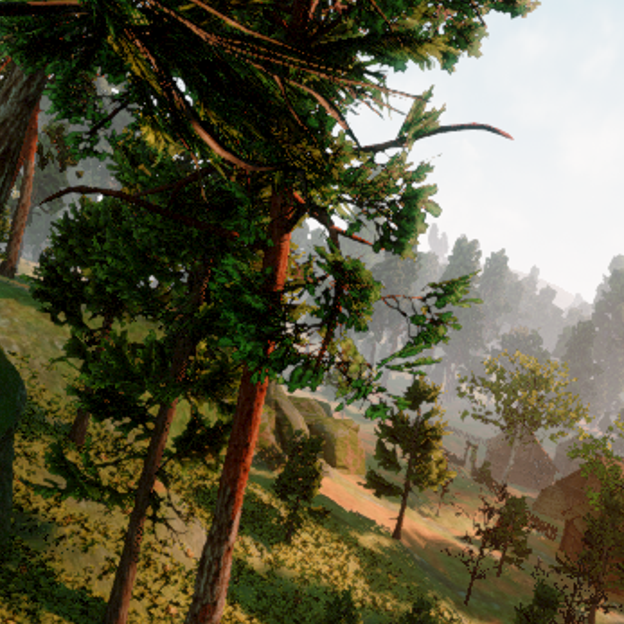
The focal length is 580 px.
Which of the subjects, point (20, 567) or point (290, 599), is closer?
point (20, 567)

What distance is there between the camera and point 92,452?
92.3 feet

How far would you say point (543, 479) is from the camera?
83.4 m

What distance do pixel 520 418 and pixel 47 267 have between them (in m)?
51.6

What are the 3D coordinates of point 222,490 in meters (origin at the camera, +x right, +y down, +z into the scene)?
(-1.95, 3.80, 11.94)

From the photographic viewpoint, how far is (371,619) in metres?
29.6

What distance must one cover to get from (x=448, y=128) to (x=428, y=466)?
30.2 m

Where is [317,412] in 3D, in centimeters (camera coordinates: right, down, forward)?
(25, 1033, 5824)

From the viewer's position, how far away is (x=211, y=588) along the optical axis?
12.0 metres

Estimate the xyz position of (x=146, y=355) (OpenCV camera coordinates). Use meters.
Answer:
(-4.67, 1.24, 15.60)

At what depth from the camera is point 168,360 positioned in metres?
19.8

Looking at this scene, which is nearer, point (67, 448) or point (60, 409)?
point (67, 448)

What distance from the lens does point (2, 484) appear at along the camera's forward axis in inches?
695

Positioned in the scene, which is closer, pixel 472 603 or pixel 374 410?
pixel 374 410

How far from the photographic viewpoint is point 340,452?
54999 mm

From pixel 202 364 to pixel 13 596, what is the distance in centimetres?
951

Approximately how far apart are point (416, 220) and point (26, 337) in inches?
1374

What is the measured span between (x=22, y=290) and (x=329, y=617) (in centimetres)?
3344

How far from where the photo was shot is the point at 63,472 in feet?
51.6

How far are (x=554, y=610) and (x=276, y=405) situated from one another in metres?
26.5

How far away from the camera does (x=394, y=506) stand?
51483 mm

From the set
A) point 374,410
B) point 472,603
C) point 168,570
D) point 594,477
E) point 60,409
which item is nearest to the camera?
point 374,410

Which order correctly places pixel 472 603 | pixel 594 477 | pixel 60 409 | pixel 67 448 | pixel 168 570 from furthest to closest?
pixel 594 477 → pixel 472 603 → pixel 60 409 → pixel 67 448 → pixel 168 570
